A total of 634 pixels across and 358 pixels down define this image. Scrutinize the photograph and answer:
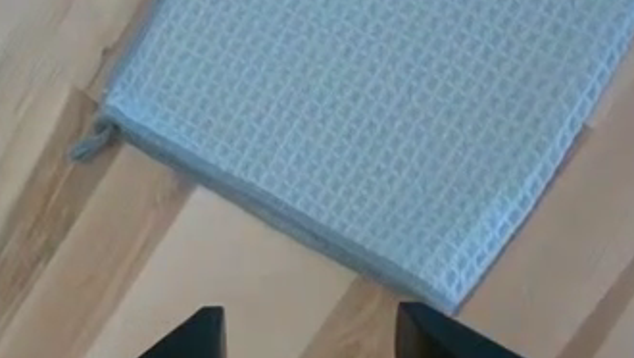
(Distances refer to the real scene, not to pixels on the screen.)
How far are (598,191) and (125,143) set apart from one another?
219 mm

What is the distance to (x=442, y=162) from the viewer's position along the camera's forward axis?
289 millimetres

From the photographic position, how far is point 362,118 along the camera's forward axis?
0.294 meters

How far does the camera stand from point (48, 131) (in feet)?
1.019

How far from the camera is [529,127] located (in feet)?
0.939

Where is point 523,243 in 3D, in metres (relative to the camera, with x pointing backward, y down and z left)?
(-0.283, 0.029, -0.090)

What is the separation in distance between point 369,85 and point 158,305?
0.479ft

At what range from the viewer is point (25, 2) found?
0.317 metres

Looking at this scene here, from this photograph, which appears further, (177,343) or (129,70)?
(129,70)

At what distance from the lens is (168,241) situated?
0.984 ft

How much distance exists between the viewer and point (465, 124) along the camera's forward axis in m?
0.289

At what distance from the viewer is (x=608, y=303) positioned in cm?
27.8

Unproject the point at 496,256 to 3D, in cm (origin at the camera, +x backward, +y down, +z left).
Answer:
(-28.4, 3.5, -7.9)

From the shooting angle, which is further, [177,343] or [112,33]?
[112,33]

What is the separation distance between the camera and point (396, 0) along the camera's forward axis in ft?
0.972

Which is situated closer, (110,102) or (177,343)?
(177,343)

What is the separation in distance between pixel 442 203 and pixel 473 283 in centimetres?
3.8

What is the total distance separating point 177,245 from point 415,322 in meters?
0.219

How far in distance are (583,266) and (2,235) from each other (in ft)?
0.920

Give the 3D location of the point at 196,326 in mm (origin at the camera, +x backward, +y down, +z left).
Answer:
(-94, 23, 19)

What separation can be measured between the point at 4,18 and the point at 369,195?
0.211m
